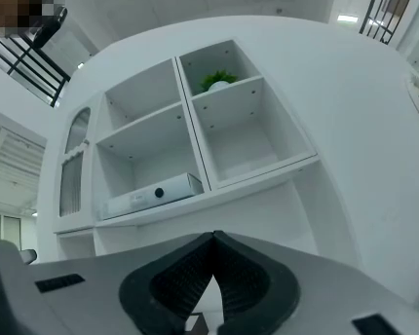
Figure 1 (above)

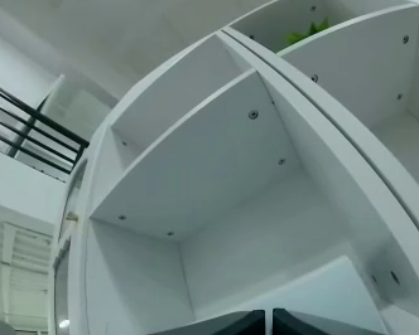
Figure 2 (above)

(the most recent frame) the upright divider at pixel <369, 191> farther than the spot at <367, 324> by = 3.7 cm.
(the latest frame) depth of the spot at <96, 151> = 50.3 cm.
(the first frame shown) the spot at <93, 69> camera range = 132.6 cm.
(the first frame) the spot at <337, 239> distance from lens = 32.2 cm.
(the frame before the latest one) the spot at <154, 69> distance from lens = 58.9 cm.
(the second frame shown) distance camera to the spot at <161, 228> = 43.9 cm.
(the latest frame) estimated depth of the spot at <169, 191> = 36.6 cm.
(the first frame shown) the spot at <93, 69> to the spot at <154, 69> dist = 156.1 cm.
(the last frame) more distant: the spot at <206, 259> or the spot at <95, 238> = The spot at <206, 259>.
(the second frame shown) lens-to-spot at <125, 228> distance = 41.0 cm.
